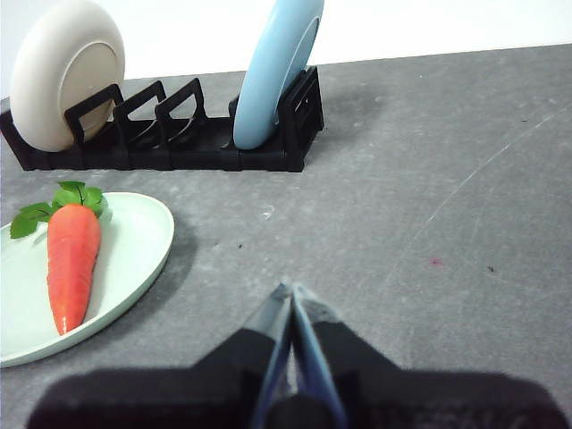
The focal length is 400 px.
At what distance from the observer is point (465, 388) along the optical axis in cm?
5.5

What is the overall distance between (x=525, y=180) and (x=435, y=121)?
0.154 meters

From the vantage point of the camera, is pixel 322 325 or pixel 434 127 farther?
pixel 434 127

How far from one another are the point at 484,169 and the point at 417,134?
0.337 feet

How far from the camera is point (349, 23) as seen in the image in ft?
2.292

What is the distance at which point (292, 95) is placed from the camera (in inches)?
16.16

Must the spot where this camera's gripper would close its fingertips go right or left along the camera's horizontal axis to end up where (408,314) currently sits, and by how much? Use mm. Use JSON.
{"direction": "right", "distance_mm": 75}

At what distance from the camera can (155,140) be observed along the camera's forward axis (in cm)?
51.6

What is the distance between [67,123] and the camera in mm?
495

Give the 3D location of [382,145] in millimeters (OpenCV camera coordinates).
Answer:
(102, -77, 457)

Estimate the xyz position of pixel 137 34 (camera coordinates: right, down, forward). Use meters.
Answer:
(-0.310, -0.356, 0.805)

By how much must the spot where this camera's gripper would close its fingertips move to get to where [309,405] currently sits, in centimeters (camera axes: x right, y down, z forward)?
(0.4, 2.0, -3.7)

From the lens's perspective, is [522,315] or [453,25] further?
[453,25]

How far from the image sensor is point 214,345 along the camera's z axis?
0.266 meters

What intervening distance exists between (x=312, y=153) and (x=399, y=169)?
10.8 cm

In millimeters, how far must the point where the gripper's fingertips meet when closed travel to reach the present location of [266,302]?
22

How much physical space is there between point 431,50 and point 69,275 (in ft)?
2.119

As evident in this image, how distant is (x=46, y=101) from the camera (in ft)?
1.474

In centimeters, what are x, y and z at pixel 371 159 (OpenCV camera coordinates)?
(8.4, -5.8, 43.4)

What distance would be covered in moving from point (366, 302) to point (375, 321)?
0.055 feet

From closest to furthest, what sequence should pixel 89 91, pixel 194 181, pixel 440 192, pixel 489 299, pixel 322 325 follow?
1. pixel 322 325
2. pixel 489 299
3. pixel 440 192
4. pixel 194 181
5. pixel 89 91

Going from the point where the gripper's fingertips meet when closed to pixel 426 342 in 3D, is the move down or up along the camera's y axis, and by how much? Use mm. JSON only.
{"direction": "down", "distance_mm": 52}

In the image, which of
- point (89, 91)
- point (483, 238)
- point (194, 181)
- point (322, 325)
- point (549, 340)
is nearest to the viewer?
point (322, 325)

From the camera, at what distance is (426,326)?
0.252 meters

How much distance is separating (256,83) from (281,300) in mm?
286

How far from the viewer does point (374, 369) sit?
3.10 inches

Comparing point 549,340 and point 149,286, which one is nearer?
point 549,340
